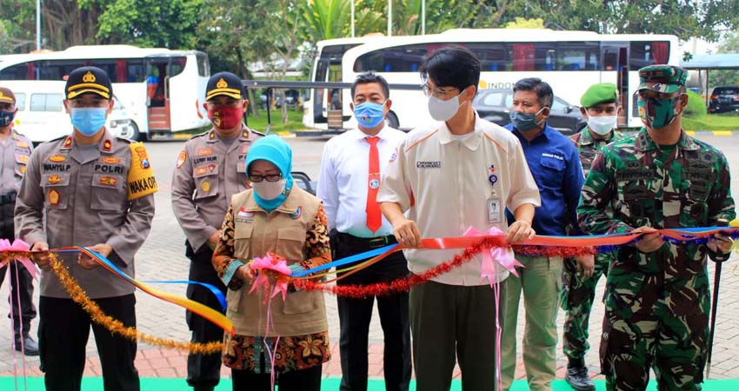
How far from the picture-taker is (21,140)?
238 inches

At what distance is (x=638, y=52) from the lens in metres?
25.5

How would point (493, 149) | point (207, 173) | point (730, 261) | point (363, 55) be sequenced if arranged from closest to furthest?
point (493, 149), point (207, 173), point (730, 261), point (363, 55)

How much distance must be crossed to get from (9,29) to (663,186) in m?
40.7

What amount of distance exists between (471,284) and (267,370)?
102cm

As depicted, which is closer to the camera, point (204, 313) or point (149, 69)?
point (204, 313)

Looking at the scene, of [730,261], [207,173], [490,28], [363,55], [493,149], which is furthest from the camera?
[490,28]

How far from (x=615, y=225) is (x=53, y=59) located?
1053 inches

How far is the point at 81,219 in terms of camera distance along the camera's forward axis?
4039 mm

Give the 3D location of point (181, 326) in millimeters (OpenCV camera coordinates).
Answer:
(-1569, 1091, 6609)

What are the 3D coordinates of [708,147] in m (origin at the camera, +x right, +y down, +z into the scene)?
(1.57, -0.22, 3.68)

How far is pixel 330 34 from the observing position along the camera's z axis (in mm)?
29672

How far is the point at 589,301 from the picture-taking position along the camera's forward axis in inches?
199

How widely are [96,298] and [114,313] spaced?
0.12 m

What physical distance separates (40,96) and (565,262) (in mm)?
20806

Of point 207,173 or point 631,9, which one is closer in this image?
point 207,173

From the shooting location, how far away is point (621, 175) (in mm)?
3721

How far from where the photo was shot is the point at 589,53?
2545 cm

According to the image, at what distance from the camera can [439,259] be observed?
11.6 ft

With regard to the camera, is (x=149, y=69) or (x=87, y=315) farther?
(x=149, y=69)

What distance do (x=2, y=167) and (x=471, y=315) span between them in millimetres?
3943

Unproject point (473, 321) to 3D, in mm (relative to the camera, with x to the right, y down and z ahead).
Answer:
(462, 558, 3523)

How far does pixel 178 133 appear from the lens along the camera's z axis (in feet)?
94.3
